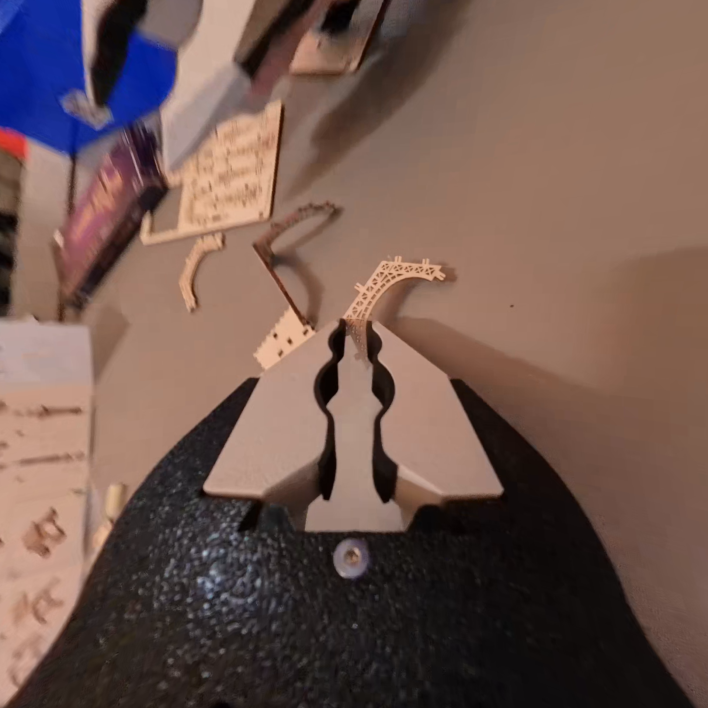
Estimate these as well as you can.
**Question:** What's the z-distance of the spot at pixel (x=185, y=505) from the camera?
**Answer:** About 6.1 cm

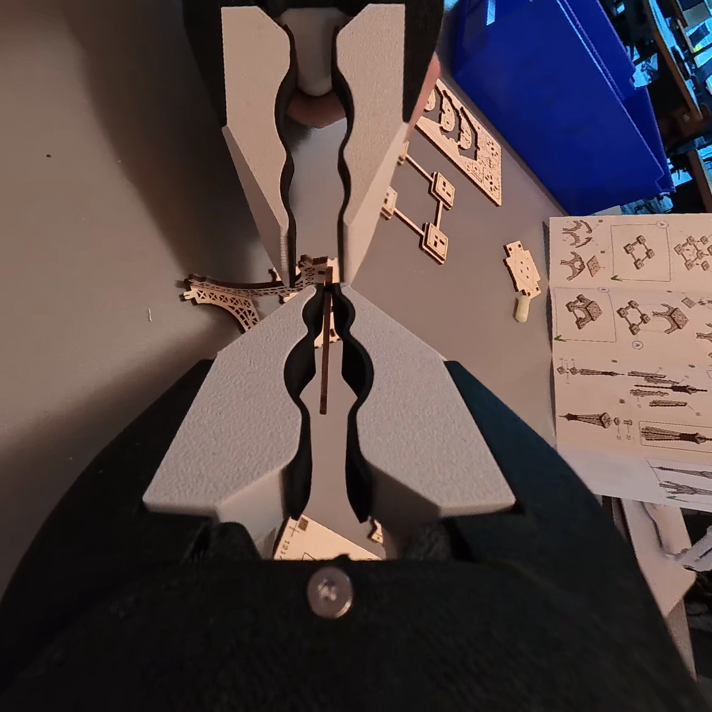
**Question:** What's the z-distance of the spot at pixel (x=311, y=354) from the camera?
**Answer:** About 10.8 cm

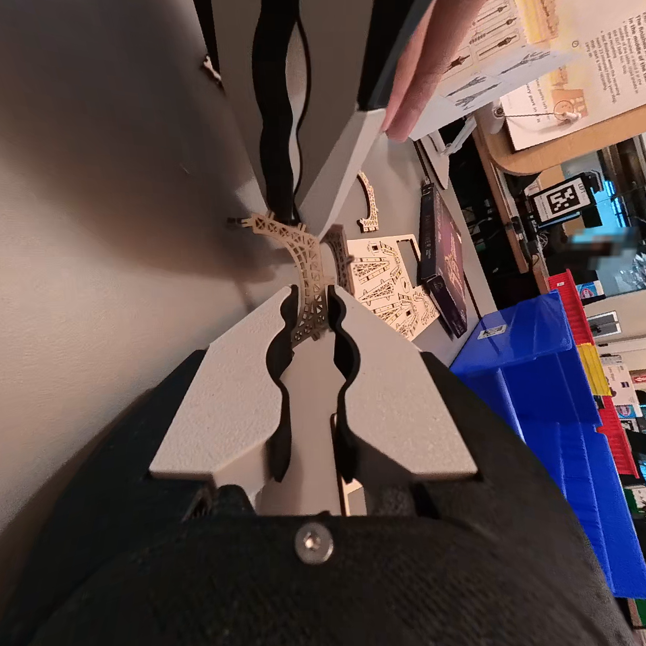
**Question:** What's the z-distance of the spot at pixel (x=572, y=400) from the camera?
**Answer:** About 49.7 cm

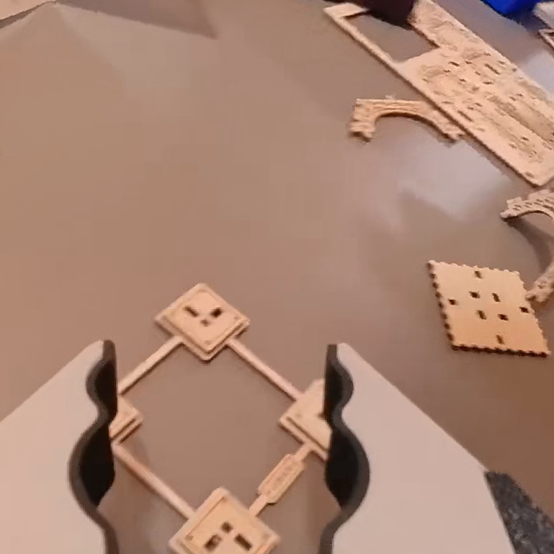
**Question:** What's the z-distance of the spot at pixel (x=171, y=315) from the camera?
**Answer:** About 20.9 cm

